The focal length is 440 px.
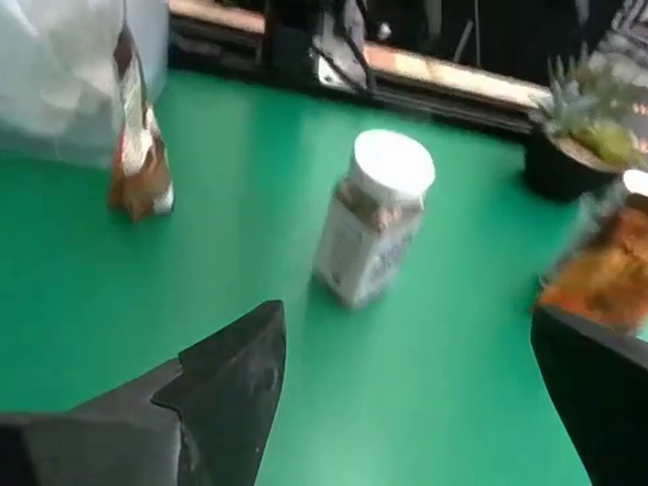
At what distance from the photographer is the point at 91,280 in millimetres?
279

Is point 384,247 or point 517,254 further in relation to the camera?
point 517,254

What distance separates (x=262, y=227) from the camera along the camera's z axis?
0.334m

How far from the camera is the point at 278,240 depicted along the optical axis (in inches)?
12.90

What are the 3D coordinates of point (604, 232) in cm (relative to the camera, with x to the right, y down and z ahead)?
(17.3, -0.6, 25.4)

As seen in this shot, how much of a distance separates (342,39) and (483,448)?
0.416m

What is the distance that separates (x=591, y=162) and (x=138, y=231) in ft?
1.264

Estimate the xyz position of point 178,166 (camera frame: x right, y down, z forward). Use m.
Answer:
(-0.114, -0.061, 0.363)

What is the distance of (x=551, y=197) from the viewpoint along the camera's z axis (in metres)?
0.433

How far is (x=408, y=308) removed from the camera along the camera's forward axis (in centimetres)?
30.7

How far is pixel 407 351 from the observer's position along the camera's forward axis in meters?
0.283

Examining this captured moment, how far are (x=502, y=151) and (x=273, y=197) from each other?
282 mm

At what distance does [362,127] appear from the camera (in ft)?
1.504

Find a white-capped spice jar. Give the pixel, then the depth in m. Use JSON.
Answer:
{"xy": [373, 222], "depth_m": 0.241}

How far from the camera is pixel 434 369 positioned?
0.278m

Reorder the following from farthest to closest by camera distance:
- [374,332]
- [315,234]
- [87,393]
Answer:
[315,234] → [374,332] → [87,393]

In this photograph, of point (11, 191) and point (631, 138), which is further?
point (631, 138)

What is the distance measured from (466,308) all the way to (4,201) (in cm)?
32.1
